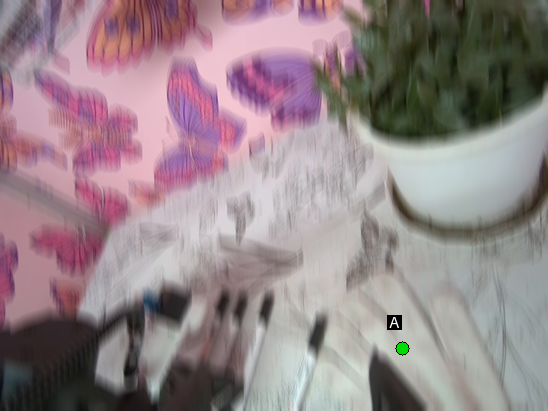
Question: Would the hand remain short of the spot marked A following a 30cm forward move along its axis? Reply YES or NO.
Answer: NO

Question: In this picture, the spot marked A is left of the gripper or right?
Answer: right

